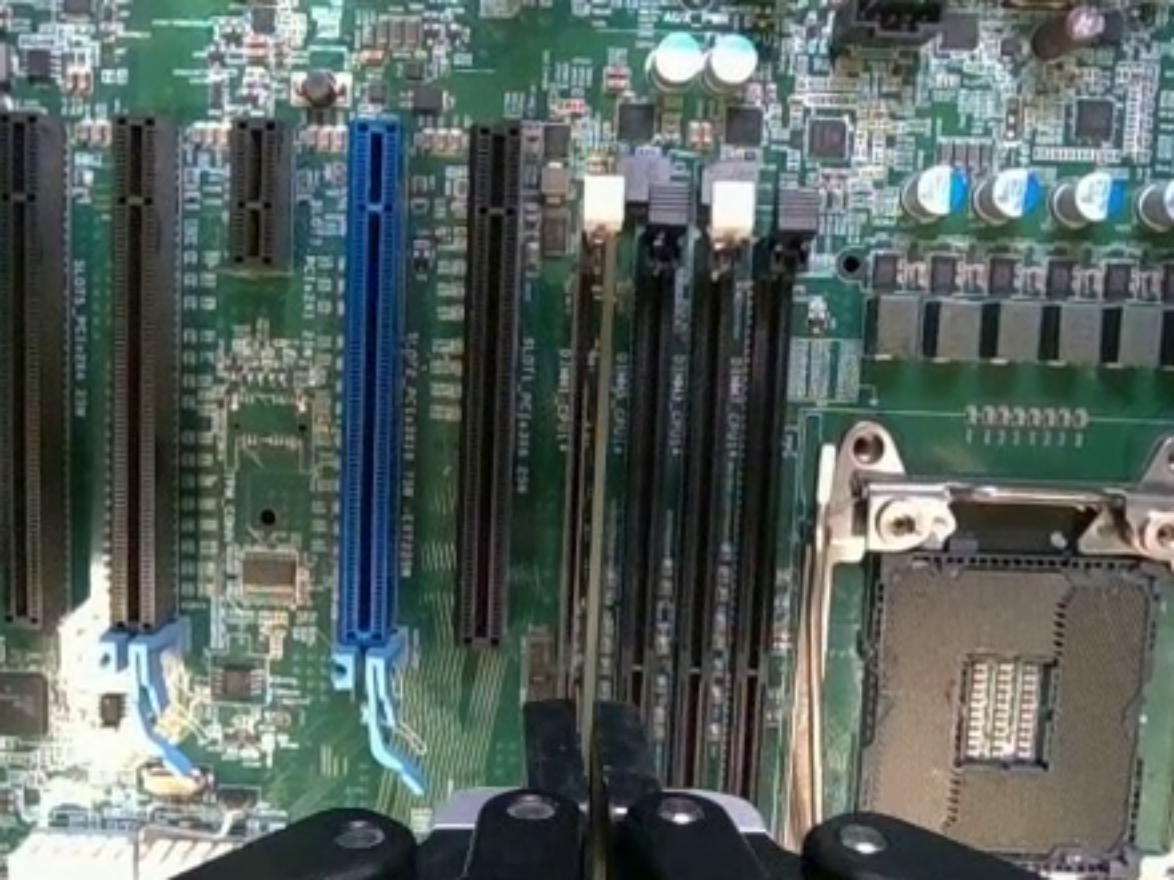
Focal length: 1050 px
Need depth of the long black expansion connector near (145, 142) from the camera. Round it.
It's roughly 17 centimetres from the lens.
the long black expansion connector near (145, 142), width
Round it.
1 centimetre wide.
